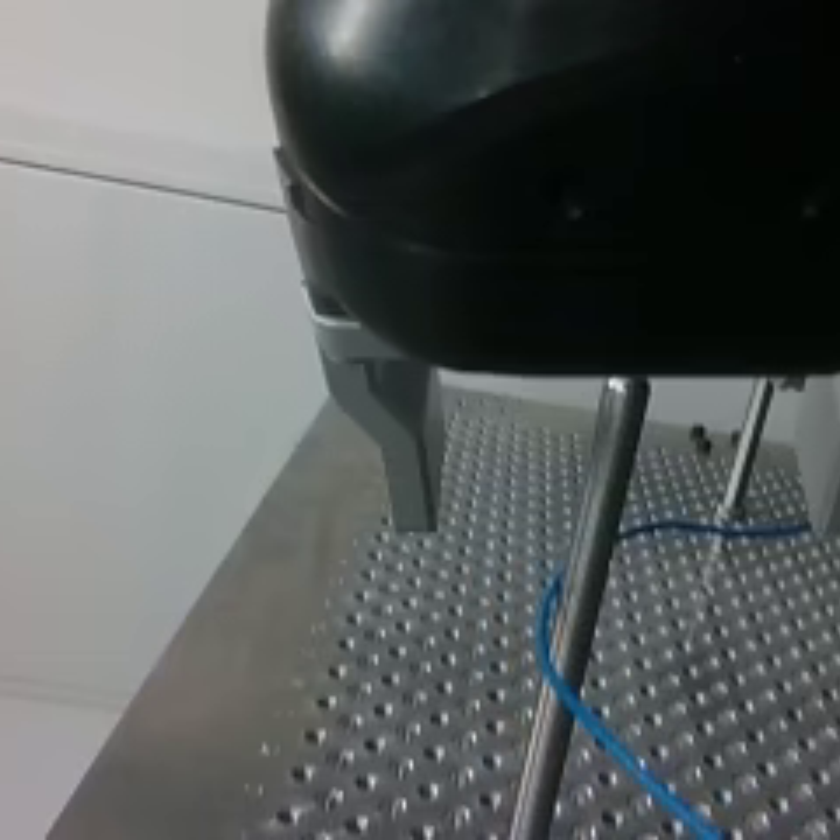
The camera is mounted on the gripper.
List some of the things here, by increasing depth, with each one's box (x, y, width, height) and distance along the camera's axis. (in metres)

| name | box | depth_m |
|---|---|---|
| metal rod | [511, 378, 140, 462] | 0.256 |
| metal rod | [718, 378, 56, 147] | 0.591 |

